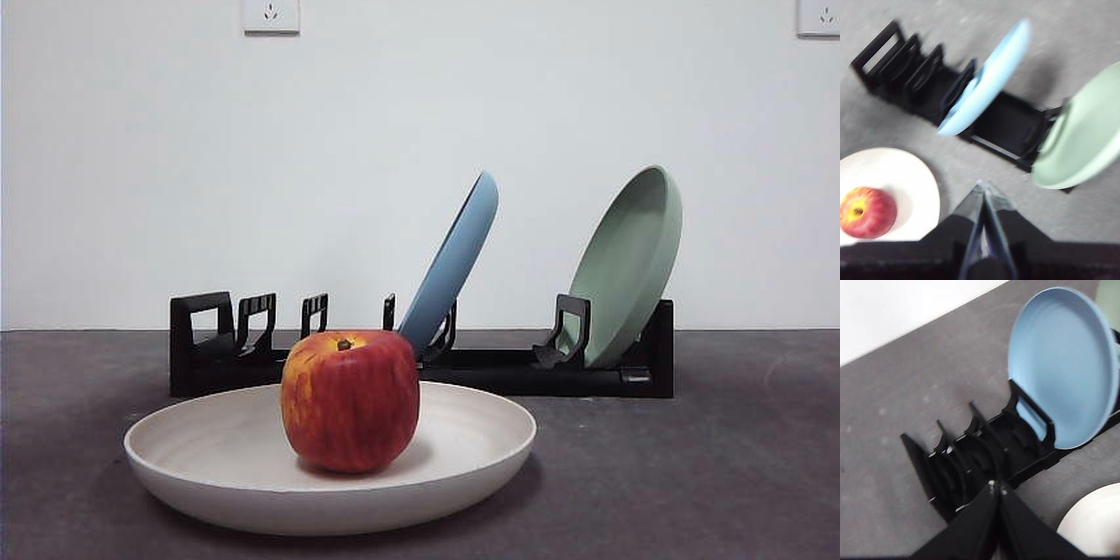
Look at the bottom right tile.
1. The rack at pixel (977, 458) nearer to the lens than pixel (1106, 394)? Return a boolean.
false
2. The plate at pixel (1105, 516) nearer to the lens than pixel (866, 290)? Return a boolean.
true
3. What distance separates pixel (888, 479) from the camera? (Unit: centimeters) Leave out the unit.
51.3
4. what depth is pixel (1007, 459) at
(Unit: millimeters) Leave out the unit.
434
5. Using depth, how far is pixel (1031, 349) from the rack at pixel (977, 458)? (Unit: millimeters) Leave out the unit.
175
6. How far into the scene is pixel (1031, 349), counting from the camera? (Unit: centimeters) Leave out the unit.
48.0
